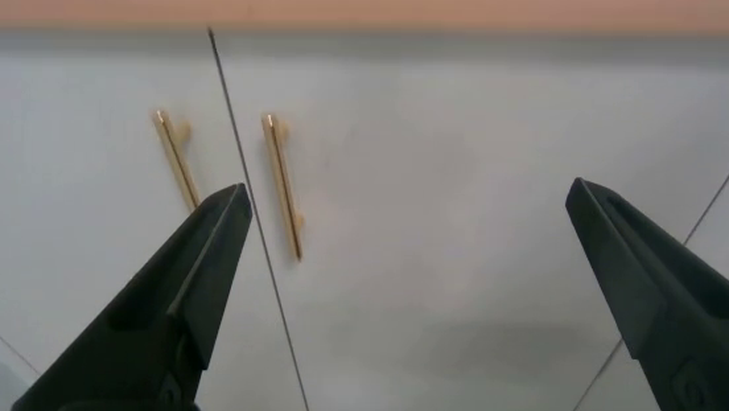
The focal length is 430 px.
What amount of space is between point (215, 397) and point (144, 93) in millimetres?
537

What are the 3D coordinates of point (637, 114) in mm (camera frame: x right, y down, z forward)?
(185, -62, 286)

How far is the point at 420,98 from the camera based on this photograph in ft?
0.948

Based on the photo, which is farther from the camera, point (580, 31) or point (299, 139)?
point (299, 139)

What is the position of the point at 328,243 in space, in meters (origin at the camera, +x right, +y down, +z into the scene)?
(-0.033, 0.035, 0.401)

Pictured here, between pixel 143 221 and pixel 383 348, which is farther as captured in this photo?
pixel 383 348

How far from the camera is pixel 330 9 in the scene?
0.251m

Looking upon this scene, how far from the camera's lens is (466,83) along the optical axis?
278 mm

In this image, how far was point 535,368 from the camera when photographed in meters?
0.537

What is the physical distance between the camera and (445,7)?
24.5cm

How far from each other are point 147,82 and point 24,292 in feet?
1.191

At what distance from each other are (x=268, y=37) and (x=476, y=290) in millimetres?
306

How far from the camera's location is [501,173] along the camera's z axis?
1.080 ft

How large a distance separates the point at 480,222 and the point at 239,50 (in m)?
0.229

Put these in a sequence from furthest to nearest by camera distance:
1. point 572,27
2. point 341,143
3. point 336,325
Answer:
point 336,325 > point 341,143 > point 572,27

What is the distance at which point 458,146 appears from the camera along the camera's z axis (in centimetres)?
31.4

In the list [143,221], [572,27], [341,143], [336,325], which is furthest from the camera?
[336,325]

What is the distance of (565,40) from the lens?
0.252 meters

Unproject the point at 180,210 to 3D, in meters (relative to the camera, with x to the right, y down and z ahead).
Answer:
(-0.163, 0.005, 0.386)

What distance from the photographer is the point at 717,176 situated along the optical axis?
31.9cm

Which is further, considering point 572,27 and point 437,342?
point 437,342

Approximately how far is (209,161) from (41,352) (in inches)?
18.82

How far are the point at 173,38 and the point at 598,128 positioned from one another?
0.288 m
